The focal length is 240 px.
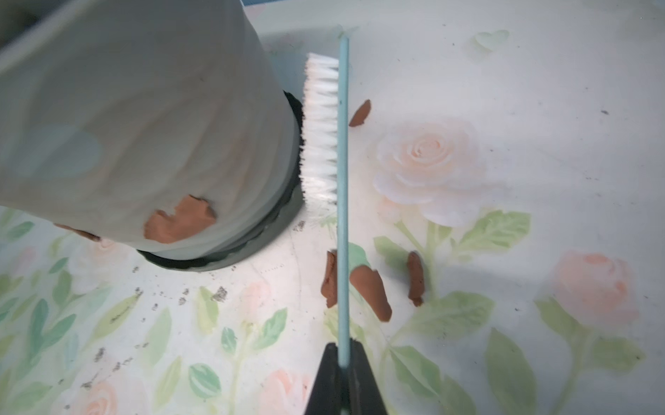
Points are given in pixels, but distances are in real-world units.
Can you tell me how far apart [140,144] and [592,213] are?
0.29m

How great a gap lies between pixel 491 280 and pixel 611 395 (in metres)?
0.08

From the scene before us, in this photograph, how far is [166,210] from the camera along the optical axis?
0.500 ft

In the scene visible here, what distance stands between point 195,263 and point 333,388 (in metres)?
0.19

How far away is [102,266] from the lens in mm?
278

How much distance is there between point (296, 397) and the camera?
0.553 feet

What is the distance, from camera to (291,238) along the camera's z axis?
227 millimetres

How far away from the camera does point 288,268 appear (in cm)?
21.5

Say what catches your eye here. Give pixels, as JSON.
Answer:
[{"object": "brush", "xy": [343, 180]}]

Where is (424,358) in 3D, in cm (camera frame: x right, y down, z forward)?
(6.3, 9.7, 15.9)

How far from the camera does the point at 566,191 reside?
0.18 m

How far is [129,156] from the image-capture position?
12.3cm

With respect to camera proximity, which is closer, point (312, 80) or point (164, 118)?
point (312, 80)

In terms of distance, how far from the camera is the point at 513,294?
0.16 metres

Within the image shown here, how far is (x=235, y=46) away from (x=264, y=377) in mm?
214

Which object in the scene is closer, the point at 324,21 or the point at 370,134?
the point at 370,134

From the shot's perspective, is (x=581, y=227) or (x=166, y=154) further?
(x=581, y=227)

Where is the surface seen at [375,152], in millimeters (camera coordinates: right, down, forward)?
(45, -52, 245)
